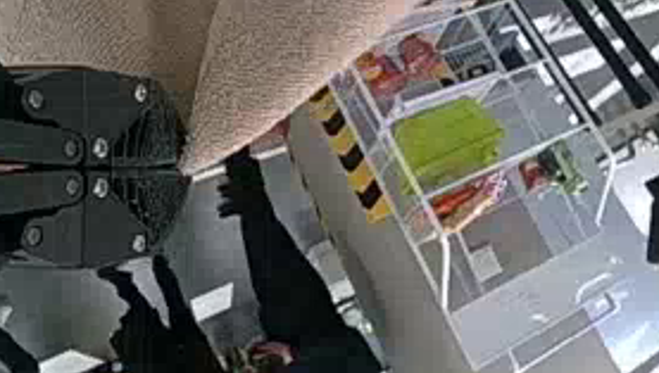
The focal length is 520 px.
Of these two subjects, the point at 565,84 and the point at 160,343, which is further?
the point at 160,343

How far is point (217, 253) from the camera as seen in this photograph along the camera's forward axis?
4994 mm

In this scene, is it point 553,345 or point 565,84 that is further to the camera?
point 553,345

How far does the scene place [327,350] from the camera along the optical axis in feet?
7.618

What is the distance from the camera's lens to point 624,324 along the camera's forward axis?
233.2 cm

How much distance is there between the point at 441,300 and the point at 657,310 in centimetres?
140.9

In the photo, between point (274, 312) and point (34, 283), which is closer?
point (274, 312)

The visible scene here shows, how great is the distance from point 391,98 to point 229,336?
10.147 meters

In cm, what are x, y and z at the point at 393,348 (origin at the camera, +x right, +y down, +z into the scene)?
(33.3, 82.7, 266.4)

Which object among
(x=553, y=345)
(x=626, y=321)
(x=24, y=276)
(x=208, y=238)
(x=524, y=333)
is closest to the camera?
(x=524, y=333)

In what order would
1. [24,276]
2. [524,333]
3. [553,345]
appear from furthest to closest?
[24,276] > [553,345] > [524,333]

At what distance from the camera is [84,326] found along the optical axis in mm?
5326

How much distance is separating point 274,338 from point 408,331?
24.58 inches

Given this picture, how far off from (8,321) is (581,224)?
4.072m

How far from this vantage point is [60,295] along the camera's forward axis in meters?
4.079

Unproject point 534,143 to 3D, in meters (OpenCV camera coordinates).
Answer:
(0.922, -0.193, 2.260)

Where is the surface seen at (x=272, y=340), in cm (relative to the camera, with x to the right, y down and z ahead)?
(-26.3, 72.4, 247.7)

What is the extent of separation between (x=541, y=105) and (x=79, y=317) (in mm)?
4419

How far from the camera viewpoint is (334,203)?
8.973ft

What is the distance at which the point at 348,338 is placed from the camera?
237.4 cm

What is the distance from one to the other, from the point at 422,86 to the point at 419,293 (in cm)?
87.4

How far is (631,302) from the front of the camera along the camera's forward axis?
93.59 inches

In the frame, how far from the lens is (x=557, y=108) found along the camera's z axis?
8.162ft
